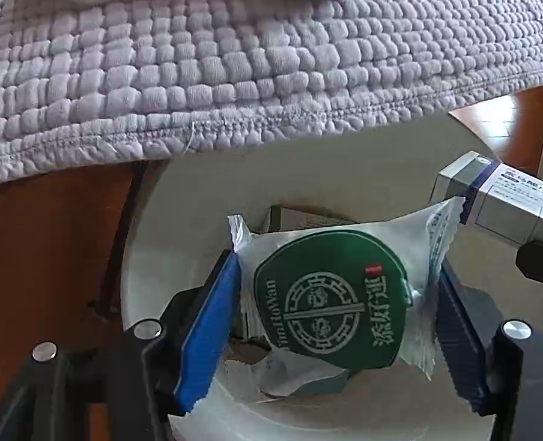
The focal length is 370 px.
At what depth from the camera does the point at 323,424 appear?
0.940 ft

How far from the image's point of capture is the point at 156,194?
0.638 ft

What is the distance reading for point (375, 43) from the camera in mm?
141

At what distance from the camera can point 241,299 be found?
0.12 metres

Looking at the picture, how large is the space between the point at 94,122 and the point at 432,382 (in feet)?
1.03

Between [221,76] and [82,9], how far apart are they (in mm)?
79

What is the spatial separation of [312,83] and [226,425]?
0.21 meters

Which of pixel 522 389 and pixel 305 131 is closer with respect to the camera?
pixel 522 389

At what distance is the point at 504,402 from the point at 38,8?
0.717ft

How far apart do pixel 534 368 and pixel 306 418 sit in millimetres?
281

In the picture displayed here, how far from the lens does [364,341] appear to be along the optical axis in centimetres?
9.7

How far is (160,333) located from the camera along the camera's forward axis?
3.17 inches

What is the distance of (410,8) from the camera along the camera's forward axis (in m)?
0.15

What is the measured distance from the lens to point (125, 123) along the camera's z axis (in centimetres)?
11.5

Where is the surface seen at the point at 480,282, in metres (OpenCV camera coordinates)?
(0.171, 0.057, 0.270)

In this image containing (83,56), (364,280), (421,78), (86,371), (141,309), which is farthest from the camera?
(141,309)

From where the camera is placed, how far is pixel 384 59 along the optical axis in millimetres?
143

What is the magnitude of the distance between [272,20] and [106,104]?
0.07m

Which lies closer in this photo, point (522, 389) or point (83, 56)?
point (522, 389)

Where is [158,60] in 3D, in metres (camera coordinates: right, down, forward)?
(-0.045, -0.059, 0.127)

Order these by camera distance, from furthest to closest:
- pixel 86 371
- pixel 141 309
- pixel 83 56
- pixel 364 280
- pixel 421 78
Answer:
1. pixel 141 309
2. pixel 421 78
3. pixel 83 56
4. pixel 364 280
5. pixel 86 371

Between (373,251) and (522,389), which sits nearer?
(522,389)

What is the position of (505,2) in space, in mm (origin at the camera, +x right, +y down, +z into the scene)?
(157, -147, 181)
